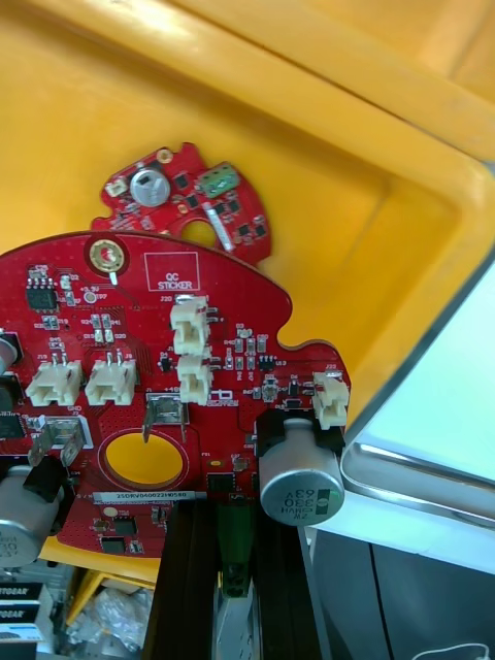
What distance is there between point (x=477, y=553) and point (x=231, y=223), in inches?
About 15.7 in.
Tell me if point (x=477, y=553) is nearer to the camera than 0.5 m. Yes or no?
Yes.
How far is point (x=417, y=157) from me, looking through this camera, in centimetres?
About 13.5 cm.
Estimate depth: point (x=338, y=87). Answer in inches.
About 4.9 in.
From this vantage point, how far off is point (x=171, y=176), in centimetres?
About 19.4 cm.
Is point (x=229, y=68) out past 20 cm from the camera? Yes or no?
No.
